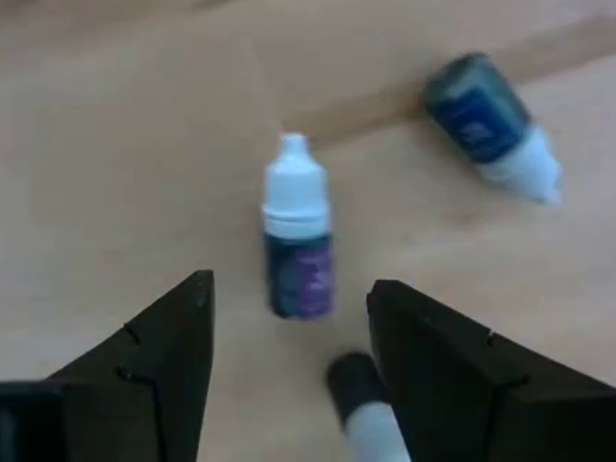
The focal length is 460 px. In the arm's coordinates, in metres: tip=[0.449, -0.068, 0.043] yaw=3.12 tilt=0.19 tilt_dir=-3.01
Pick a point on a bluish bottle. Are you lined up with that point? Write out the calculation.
Bluish bottle: at (487, 109)
Spot straight below the gripper: (289, 277)
Gap right in the image ~ 0.046 m
Gap up in the image ~ 0.042 m
Image right, in the arm's axes = (cos(yaw), sin(yaw)) = (cos(3.12), sin(3.12)) = (-1.000, 0.022)
Image up, in the arm's axes = (-sin(yaw), cos(yaw)) = (-0.022, -1.000)
Move = gap right * image right + gap up * image up = 0.046 * (-1.000, 0.022) + 0.042 * (-0.022, -1.000) = (-0.047, -0.041) m
Target = tip + move = (0.449, -0.068) + (-0.047, -0.041) = (0.402, -0.109) m
Distance to move = sqrt((-0.047)**2 + (-0.041)**2) = 0.062 m
Lined up (within 0.02 m)? 0.062 >= 0.02, so no
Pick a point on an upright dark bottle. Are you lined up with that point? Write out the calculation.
Upright dark bottle: at (296, 231)
Spot straight below the gripper: (289, 277)
Gap right in the image ~ 0.002 m
Gap up in the image ~ 0.012 m
Image right, in the arm's axes = (cos(yaw), sin(yaw)) = (cos(3.12), sin(3.12)) = (-1.000, 0.022)
Image up, in the arm's axes = (-sin(yaw), cos(yaw)) = (-0.022, -1.000)
Move = gap right * image right + gap up * image up = 0.002 * (-1.000, 0.022) + 0.012 * (-0.022, -1.000) = (-0.002, -0.012) m
Target = tip + move = (0.449, -0.068) + (-0.002, -0.012) = (0.447, -0.080) m
Distance to move = sqrt((-0.002)**2 + (-0.012)**2) = 0.012 m
Lined up (within 0.02 m)? 0.012 < 0.02, so yes
